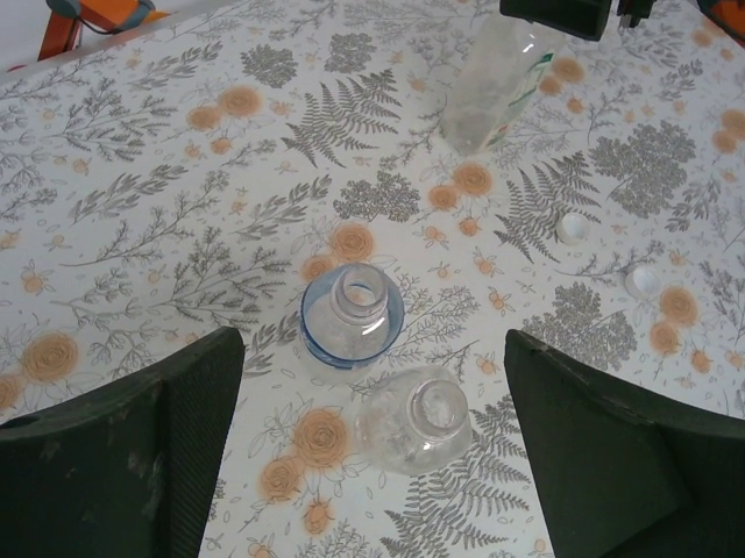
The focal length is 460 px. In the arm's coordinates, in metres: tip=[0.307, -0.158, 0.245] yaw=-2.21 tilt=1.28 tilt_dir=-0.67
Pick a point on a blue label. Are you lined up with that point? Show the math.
Blue label: pixel (352, 317)
Where the gripper would land if lowered vertically: (339, 419)
Gap right in the image ≈ -0.001 m
Gap up in the image ≈ 0.038 m
Image right, in the arm's axes = (cos(yaw), sin(yaw)) = (cos(-2.21), sin(-2.21)) = (-0.597, -0.803)
Image up, in the arm's axes = (-sin(yaw), cos(yaw)) = (0.803, -0.597)
Move = gap right × image right + gap up × image up = -0.001 × (-0.597, -0.803) + 0.038 × (0.803, -0.597) = (0.031, -0.022) m
Target = tip + move = (0.307, -0.158) + (0.031, -0.022) = (0.338, -0.180) m
Length of the move = √(0.031² + (-0.022)²) = 0.038 m
Lined up (within 0.02 m)? 0.038 ≥ 0.02, so no
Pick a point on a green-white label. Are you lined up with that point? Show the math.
Green-white label: pixel (520, 102)
Where the gripper would land if lowered vertically: (339, 419)
Gap right in the image ≈ 0.152 m
Gap up in the image ≈ 0.273 m
Image right, in the arm's axes = (cos(yaw), sin(yaw)) = (cos(-2.21), sin(-2.21)) = (-0.597, -0.803)
Image up, in the arm's axes = (-sin(yaw), cos(yaw)) = (0.803, -0.597)
Move = gap right × image right + gap up × image up = 0.152 × (-0.597, -0.803) + 0.273 × (0.803, -0.597) = (0.128, -0.285) m
Target = tip + move = (0.307, -0.158) + (0.128, -0.285) = (0.435, -0.443) m
Length of the move = √(0.128² + (-0.285)²) = 0.312 m
Lined up (within 0.02 m)? 0.312 ≥ 0.02, so no
